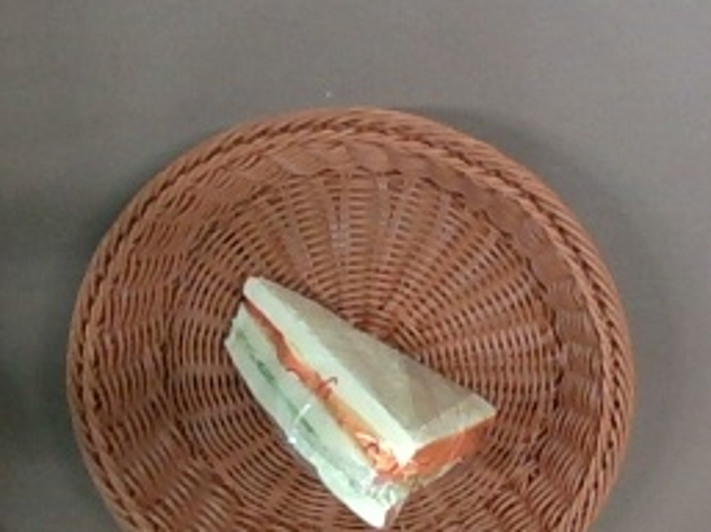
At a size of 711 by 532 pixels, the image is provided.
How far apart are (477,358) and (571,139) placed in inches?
5.21

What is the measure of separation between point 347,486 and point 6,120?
0.276 metres

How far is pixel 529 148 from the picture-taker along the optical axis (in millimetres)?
579

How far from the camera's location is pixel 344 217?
23.21 inches

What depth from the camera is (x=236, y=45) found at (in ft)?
1.928

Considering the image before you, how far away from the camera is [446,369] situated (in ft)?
1.956

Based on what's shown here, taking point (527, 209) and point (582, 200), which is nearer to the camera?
point (527, 209)

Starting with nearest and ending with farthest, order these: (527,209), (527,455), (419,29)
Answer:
(527,209) < (419,29) < (527,455)

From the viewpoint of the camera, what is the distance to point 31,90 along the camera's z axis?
1.997 ft

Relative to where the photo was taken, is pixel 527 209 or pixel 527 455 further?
pixel 527 455

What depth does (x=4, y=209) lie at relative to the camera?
629 millimetres

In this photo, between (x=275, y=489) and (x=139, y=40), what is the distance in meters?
0.261

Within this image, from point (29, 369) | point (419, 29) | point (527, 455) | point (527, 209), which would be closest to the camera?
point (527, 209)

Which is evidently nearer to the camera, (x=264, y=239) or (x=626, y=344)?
(x=626, y=344)

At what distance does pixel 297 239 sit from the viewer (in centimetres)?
59.7

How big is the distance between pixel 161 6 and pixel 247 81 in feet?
0.192

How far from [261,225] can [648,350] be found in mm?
228

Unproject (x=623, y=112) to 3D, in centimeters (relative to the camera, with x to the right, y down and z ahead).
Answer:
(14.6, -8.4, 56.7)

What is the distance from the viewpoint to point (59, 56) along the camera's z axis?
602mm

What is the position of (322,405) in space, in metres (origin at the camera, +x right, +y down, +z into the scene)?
(-0.014, 0.067, 0.534)

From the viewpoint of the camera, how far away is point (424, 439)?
504 millimetres

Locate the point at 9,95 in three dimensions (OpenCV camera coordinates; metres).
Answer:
(-0.182, -0.092, 0.611)

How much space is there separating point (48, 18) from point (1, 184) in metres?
0.096
